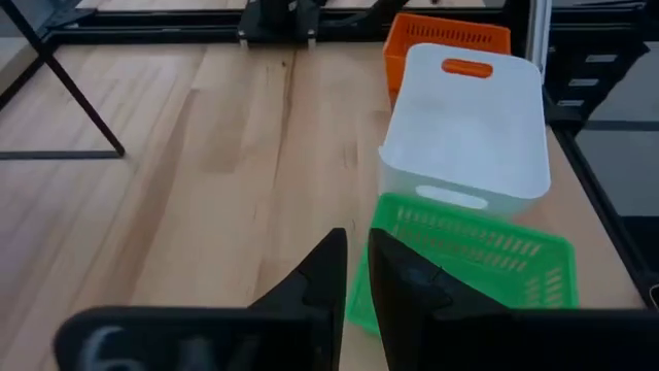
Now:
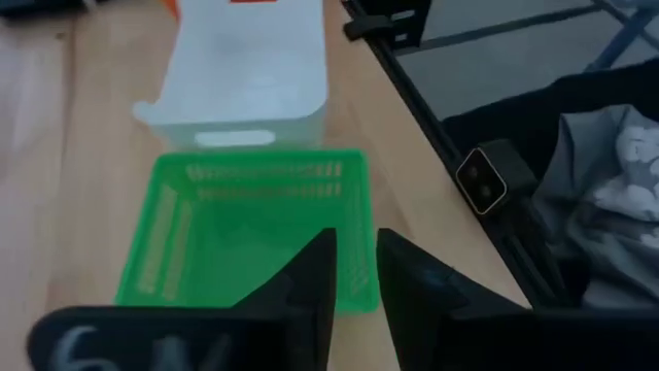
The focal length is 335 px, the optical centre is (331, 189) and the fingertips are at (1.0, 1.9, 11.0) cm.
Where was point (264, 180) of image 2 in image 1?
[456, 237]
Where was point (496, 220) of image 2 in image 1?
out of view
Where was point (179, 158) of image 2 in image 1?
[398, 199]
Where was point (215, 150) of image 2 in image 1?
[428, 201]
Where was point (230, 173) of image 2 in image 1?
[427, 221]
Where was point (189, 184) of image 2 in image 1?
[392, 221]
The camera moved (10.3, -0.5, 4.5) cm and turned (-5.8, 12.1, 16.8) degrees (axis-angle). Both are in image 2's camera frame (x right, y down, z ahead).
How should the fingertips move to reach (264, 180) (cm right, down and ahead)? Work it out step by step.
In image 1: (456, 237)
Lens distortion: small
With the camera's turn undone = (456, 237) rotated by (5.8, -12.1, -16.8) degrees = (384, 176)
Disparity in x = 384 - 264 = 120 px
Pixels from centre = 384 - 331 = 53 px
Depth = (focal length * move right - pixels from centre * move ahead) / disparity = (335 * 10.3 - 53 * 4.5) / 120 = (3450.5 - 238.5) / 120 = 3212 / 120 = 26.8 cm
Right of the camera = (x - centre x) * depth / focal length = (264 - 331) * 26.8 / 335 = -5.4 cm
Down from the camera = (y - centre y) * depth / focal length = (180 - 189) * 26.8 / 335 = -0.7 cm
From the fingertips = (right, down, depth) - fingertips = (-5.4, -0.7, 26.8) - (1.0, 1.9, 11.0) = (-6.4, -2.6, 15.8) cm
If I closed now, would that point be between the fingertips? no
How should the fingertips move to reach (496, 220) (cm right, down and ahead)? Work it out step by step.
In image 1: out of view, so can't triangulate
Depth ≈ 26.2 cm
Right of the camera = (x - centre x) * depth / focal length = (496 - 331) * 26.2 / 335 = 12.9 cm
Down from the camera = (y - centre y) * depth / focal length = (220 - 189) * 26.2 / 335 = 2.4 cm
From the fingertips = (right, down, depth) - fingertips = (12.9, 2.4, 26.2) - (1.0, 1.9, 11.0) = (11.9, 0.5, 15.2) cm
If I closed now, would that point be between the fingertips? no
